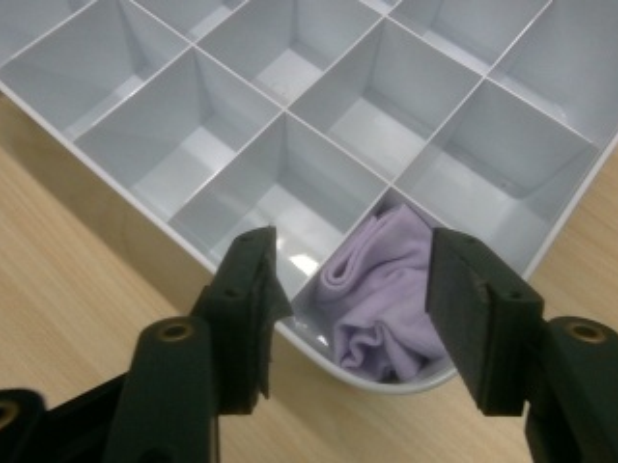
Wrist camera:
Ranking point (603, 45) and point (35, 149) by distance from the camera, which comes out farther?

point (35, 149)

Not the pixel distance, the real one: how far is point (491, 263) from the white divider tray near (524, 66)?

22.6 centimetres

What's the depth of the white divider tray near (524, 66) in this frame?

25.4 centimetres

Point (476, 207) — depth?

23.3 centimetres

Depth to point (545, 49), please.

23.9 centimetres

